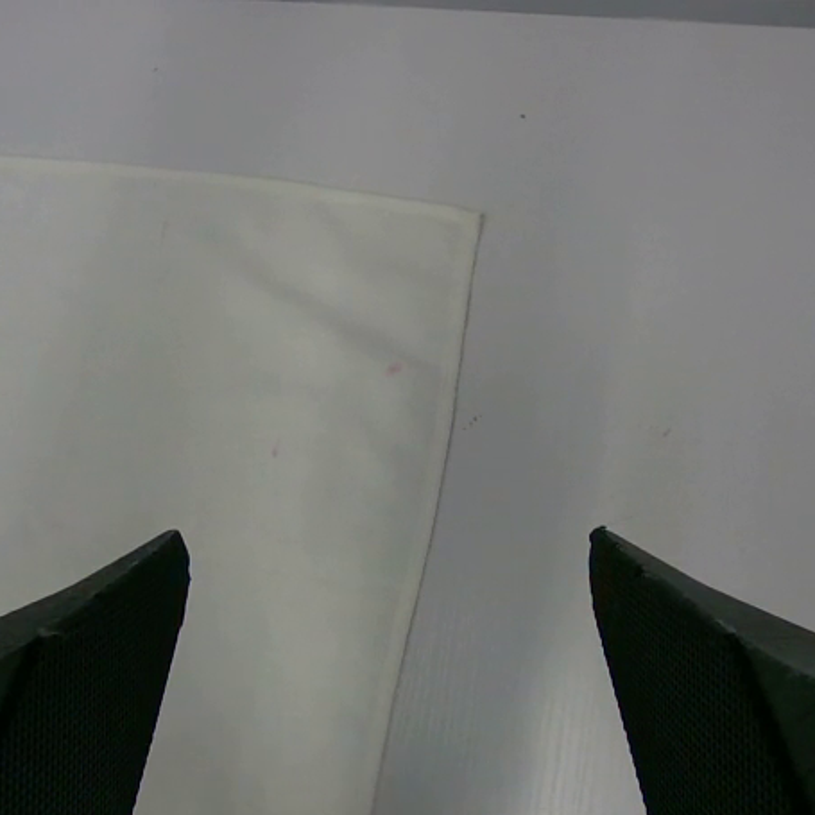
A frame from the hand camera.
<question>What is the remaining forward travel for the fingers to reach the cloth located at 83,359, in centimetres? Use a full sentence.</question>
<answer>The cloth located at 83,359 lies ahead of the gripper tips, along the gripper axis, by 24.7 cm.</answer>
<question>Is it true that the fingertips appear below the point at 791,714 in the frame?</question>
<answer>No.</answer>
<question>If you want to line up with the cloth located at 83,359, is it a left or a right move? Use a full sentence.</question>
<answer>For alignment with the cloth located at 83,359, the direction of travel is left.</answer>
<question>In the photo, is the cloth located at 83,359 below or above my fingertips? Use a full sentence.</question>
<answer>The cloth located at 83,359 appears above the fingertips in the photo.</answer>
